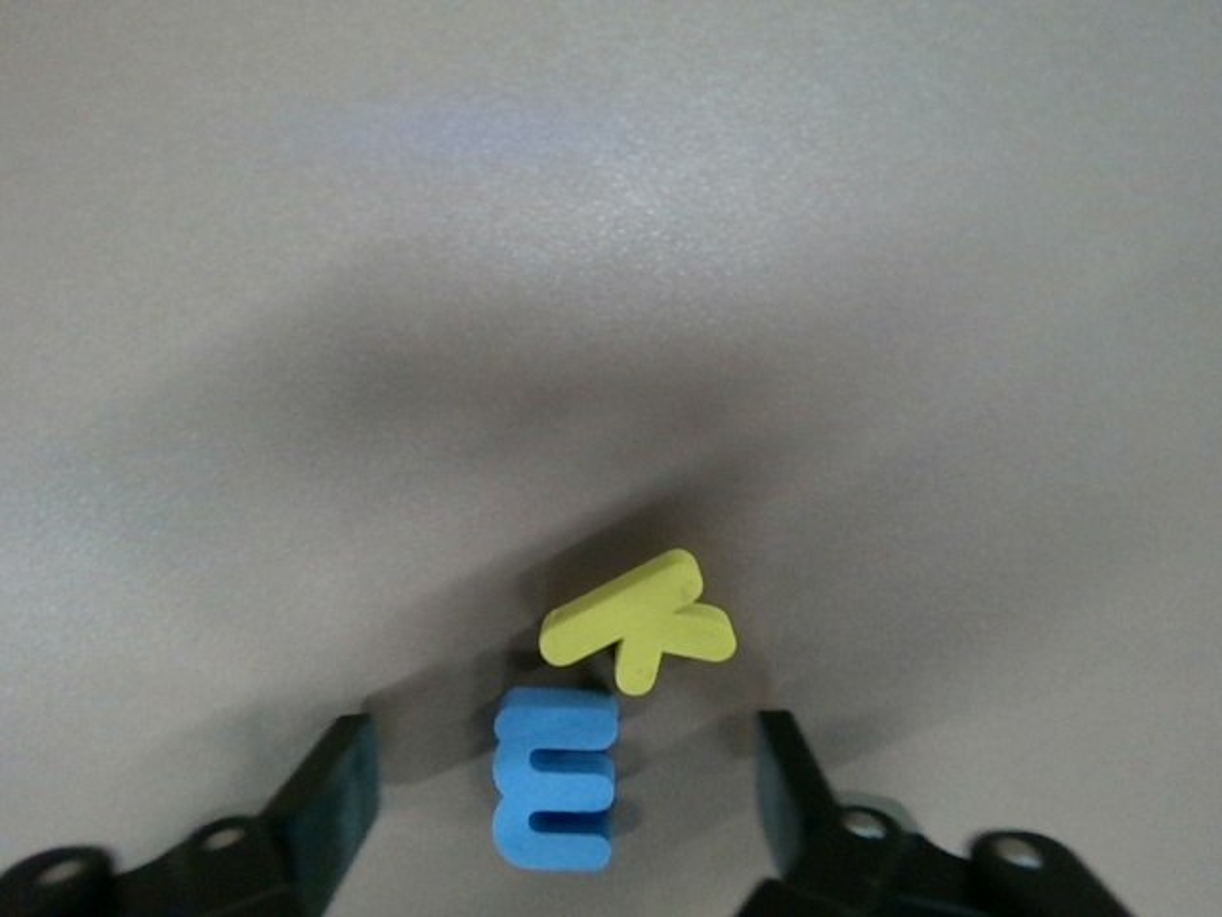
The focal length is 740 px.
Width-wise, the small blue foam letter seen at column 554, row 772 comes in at 2.3cm.
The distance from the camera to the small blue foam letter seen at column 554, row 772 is 14.5cm.
